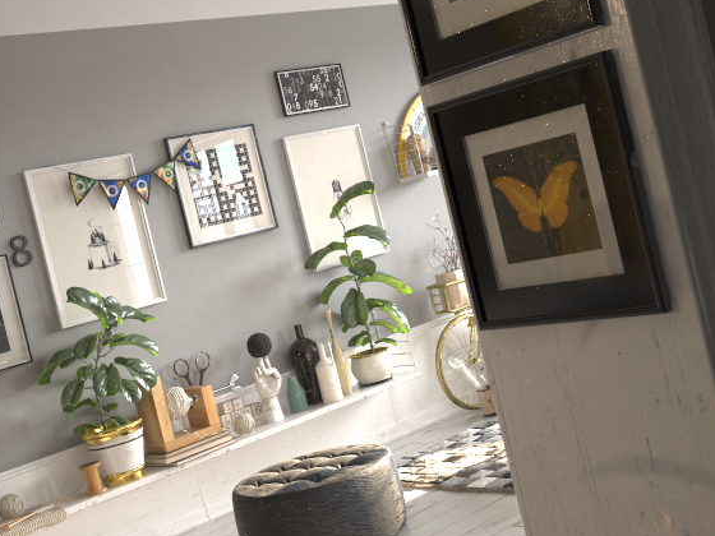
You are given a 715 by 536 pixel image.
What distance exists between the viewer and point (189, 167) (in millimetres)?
6137

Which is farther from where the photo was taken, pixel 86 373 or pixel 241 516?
pixel 86 373

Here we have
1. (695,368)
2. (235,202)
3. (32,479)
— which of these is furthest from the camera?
(235,202)

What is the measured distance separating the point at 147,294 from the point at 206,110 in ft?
3.59

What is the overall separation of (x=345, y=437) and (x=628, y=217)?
17.2 feet

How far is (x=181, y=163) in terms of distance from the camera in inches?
241

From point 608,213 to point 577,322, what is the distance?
0.18 m

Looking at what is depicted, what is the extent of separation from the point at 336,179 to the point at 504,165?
5.11 meters

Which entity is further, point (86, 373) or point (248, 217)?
point (248, 217)

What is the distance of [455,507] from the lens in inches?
200

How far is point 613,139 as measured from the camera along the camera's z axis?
4.92 feet

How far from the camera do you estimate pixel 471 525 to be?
476 centimetres

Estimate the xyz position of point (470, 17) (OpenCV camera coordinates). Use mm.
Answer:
(167, -370, 1645)

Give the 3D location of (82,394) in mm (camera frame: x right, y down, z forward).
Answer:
(-1343, 618, 5662)

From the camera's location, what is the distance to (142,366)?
554 centimetres

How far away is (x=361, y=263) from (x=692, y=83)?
16.3 ft

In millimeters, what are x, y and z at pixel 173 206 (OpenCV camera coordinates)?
(-980, -333, 6077)

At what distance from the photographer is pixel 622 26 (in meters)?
1.46

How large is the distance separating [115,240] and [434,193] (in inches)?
89.4

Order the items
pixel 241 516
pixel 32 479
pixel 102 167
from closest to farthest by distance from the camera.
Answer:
pixel 241 516 → pixel 32 479 → pixel 102 167

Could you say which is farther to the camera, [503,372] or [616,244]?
[503,372]

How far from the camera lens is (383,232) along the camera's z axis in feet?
21.4

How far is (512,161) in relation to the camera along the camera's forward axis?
164 cm
